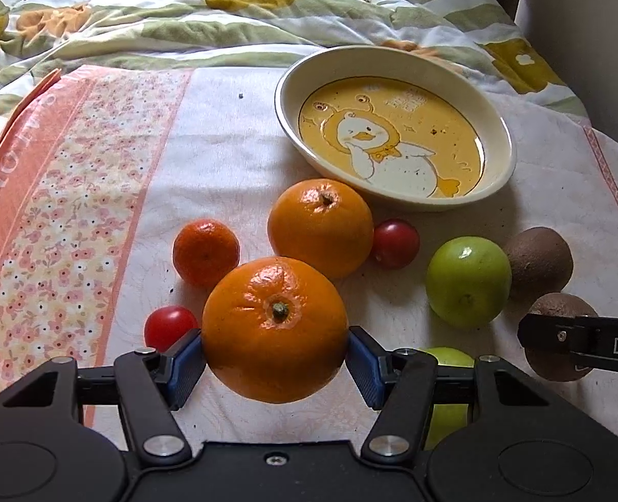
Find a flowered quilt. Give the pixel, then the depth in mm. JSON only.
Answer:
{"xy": [180, 12], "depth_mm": 756}

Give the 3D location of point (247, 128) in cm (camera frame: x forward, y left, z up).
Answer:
(30.1, 5.0, 10.1)

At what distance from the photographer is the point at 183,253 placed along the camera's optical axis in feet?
0.670

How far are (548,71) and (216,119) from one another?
827mm

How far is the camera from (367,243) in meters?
0.214

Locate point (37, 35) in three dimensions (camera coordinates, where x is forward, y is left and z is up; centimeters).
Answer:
(68.3, 69.2, 56.7)

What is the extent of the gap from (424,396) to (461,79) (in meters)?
0.325

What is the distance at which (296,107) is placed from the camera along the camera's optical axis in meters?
0.298

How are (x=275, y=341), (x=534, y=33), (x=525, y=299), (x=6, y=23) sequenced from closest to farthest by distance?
(x=275, y=341), (x=525, y=299), (x=6, y=23), (x=534, y=33)

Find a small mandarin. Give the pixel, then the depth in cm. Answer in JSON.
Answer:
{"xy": [206, 253], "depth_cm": 20.6}

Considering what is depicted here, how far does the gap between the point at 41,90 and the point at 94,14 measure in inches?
26.32

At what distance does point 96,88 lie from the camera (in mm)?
325

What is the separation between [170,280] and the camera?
0.224 m

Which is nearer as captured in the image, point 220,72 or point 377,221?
point 377,221

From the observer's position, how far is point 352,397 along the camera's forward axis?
196mm

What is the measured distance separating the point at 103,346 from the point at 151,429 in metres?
0.162

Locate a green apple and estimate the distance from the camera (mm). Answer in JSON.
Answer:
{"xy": [469, 282], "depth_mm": 194}

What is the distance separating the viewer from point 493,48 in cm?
78.7

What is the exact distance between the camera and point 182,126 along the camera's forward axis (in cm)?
29.9
